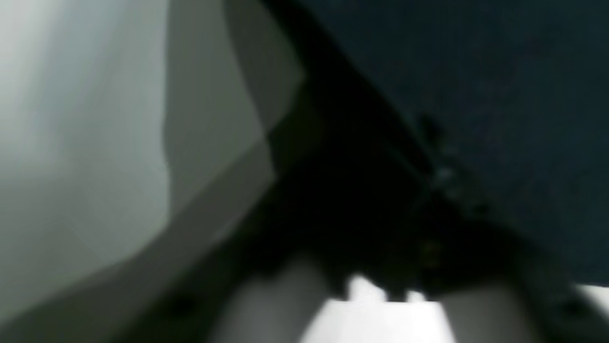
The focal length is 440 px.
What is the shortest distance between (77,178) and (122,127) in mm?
13

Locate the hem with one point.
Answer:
(483,165)

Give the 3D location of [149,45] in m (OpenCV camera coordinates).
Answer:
(-0.034, -0.028, 0.102)

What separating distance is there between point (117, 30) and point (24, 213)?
0.137 ft

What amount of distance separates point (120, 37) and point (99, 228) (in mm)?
41

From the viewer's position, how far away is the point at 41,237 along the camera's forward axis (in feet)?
0.322

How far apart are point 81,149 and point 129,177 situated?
1.0 cm

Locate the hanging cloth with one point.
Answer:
(579, 56)

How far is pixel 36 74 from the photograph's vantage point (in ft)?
0.317

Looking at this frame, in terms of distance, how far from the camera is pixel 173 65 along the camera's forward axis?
0.104 meters

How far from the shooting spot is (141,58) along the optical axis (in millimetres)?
102

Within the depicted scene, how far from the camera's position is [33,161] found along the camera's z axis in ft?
0.319

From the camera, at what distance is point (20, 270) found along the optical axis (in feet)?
0.319

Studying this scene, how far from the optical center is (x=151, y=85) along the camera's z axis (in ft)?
0.337

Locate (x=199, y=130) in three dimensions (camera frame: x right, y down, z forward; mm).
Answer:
(-24, -10, 107)

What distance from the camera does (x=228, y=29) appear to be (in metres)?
0.107
